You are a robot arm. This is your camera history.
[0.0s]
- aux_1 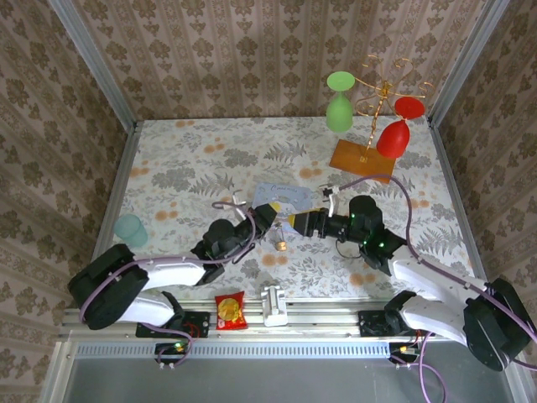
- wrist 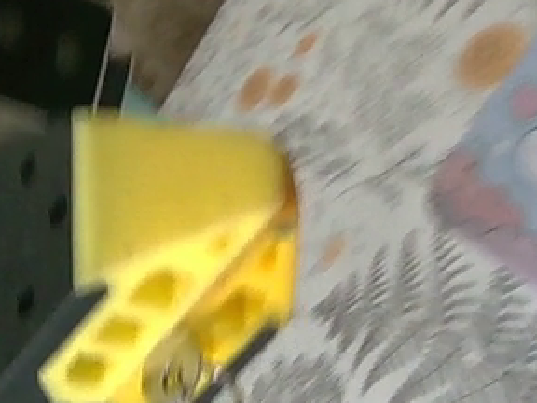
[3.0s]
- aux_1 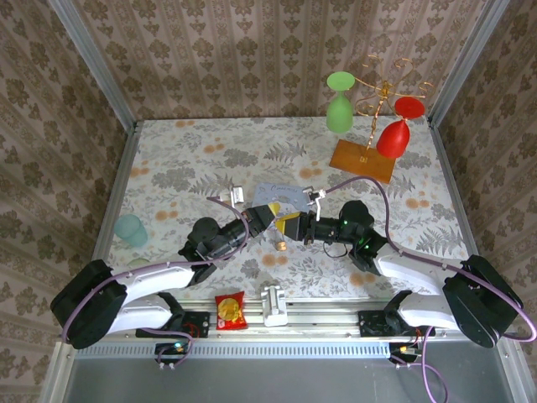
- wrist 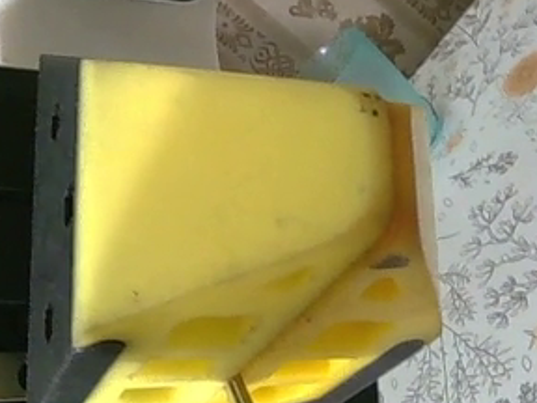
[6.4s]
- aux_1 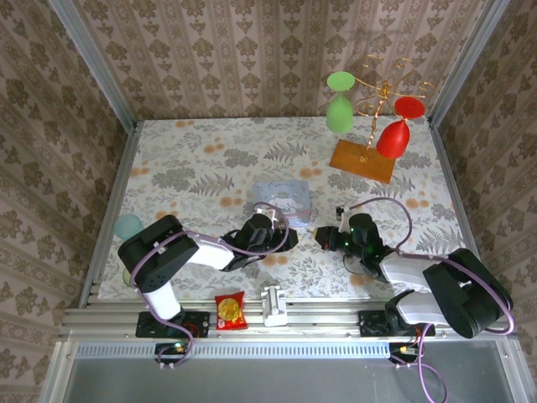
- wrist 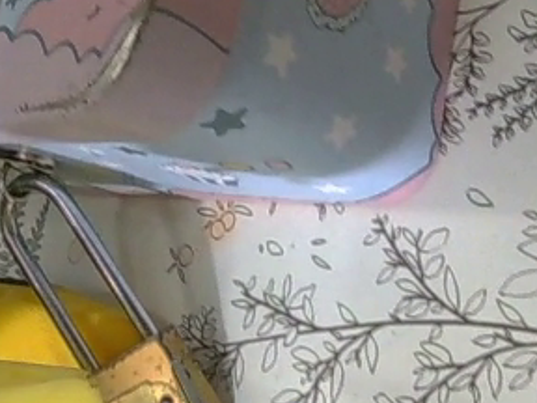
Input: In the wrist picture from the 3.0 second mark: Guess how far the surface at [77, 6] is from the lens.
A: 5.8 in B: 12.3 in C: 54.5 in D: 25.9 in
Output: A
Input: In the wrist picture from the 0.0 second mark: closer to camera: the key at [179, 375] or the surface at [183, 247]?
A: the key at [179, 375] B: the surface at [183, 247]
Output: B
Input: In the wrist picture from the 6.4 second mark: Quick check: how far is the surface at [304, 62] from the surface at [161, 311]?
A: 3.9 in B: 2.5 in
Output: A
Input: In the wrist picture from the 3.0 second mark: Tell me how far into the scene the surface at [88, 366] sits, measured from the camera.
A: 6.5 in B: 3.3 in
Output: B
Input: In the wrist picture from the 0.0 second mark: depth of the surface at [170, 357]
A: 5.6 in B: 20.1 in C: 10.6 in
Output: A
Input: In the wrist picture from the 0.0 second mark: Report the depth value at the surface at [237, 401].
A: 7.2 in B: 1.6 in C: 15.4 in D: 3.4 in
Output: C
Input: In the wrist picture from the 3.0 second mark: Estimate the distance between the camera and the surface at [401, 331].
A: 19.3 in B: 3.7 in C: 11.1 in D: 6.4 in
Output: B
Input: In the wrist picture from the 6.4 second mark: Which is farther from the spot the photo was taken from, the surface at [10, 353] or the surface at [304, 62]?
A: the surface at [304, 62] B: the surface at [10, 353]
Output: B
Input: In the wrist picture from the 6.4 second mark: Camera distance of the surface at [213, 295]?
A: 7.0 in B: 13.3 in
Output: A
